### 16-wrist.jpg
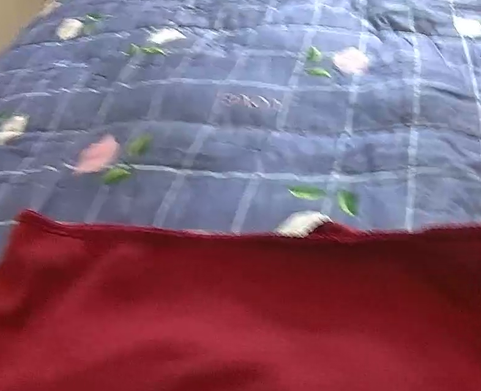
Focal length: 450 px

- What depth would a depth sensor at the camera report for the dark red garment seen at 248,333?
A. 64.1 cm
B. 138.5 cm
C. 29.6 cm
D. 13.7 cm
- C.
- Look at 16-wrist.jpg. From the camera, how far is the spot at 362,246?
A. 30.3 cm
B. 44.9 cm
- A.
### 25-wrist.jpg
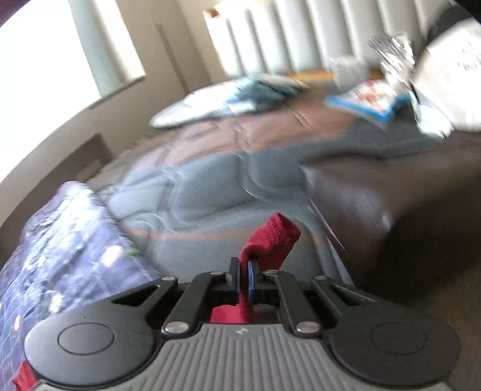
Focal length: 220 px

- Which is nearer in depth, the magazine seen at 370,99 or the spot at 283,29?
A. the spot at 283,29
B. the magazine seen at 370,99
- B.
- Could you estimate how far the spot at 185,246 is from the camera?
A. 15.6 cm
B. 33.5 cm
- B.
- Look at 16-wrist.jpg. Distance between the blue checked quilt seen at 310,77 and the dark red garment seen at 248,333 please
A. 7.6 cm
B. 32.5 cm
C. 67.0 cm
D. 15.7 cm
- B.
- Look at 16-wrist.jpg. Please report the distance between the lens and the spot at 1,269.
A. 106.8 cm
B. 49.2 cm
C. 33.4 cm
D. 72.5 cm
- C.
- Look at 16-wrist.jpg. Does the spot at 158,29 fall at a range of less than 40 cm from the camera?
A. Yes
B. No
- B.
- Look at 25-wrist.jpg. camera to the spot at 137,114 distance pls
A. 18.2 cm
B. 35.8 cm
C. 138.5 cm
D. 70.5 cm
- C.
